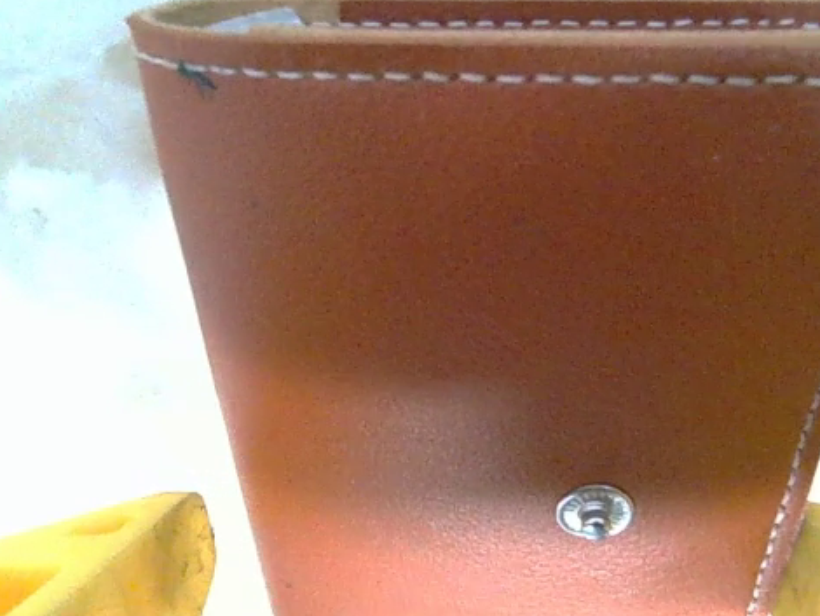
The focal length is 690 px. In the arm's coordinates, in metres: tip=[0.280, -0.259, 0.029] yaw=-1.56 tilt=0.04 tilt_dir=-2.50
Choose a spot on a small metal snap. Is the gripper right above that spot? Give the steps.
Small metal snap: pixel (595, 510)
Spot straight below the gripper: (488, 530)
Gap right in the image ≈ 0.012 m
Gap up in the image ≈ 0.015 m
Image right, in the arm's axes = (cos(yaw), sin(yaw)) = (cos(-1.56), sin(-1.56)) = (0.011, -1.000)
Image up, in the arm's axes = (-sin(yaw), cos(yaw)) = (1.000, 0.011)
Move = gap right · image right + gap up · image up = 0.012 · (0.011, -1.000) + 0.015 · (1.000, 0.011) = (0.015, -0.012) m
New position = tip + move = (0.280, -0.259) + (0.015, -0.012) = (0.295, -0.271) m
Length of the move = √(0.015² + (-0.012)²) = 0.019 m
Lined up (within 0.02 m)? 0.019 < 0.02, so yes
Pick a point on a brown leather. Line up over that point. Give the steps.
Brown leather: pixel (526, 260)
Spot straight below the gripper: (488, 530)
Gap right in the image ≈ 0.003 m
Gap up in the image ≈ 0.047 m
Image right, in the arm's axes = (cos(yaw), sin(yaw)) = (cos(-1.56), sin(-1.56)) = (0.011, -1.000)
Image up, in the arm's axes = (-sin(yaw), cos(yaw)) = (1.000, 0.011)
Move = gap right · image right + gap up · image up = 0.003 · (0.011, -1.000) + 0.047 · (1.000, 0.011) = (0.047, -0.002) m
New position = tip + move = (0.280, -0.259) + (0.047, -0.002) = (0.327, -0.261) m
Length of the move = √(0.047² + (-0.002)²) = 0.047 m
Already lined up (within 0.02 m)? 0.047 ≥ 0.02, so no
